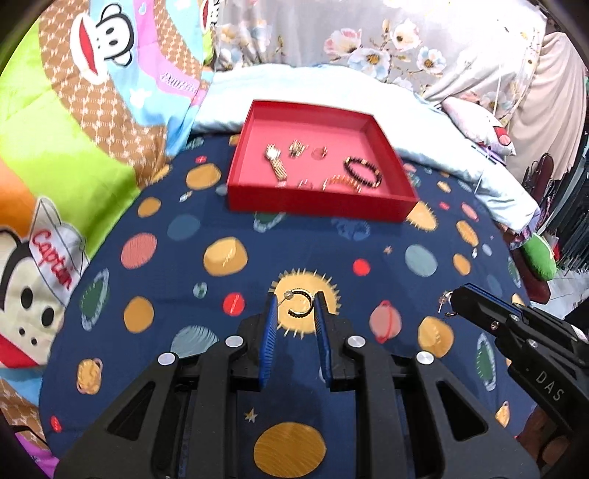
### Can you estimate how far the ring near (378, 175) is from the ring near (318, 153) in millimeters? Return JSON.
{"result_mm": 107}

